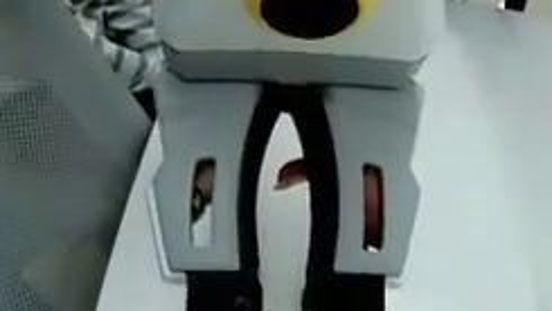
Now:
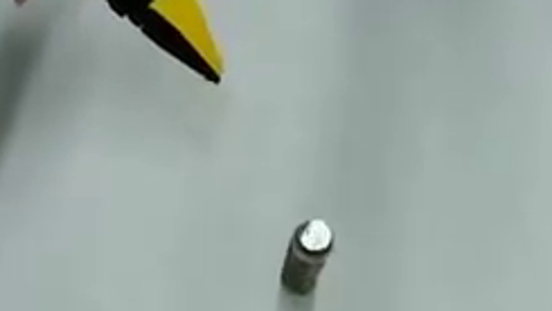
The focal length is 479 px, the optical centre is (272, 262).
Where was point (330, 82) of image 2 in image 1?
[519, 211]
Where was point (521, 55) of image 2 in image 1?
out of view
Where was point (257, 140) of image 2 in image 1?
[490, 267]
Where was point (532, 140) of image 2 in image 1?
out of view
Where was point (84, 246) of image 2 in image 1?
out of view
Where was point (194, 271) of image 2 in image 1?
out of view
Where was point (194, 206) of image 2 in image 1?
out of view
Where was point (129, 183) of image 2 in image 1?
out of view
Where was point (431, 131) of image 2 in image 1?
out of view
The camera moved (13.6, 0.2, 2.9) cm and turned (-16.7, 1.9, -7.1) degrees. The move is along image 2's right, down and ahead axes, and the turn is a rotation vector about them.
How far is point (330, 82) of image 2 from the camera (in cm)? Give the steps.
Match in image 1: (519, 211)
Lens distortion: too large to triangulate
Depth ~ 25.4 cm
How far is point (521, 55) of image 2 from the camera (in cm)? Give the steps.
Match in image 1: out of view, so can't triangulate
Depth ~ 27.5 cm
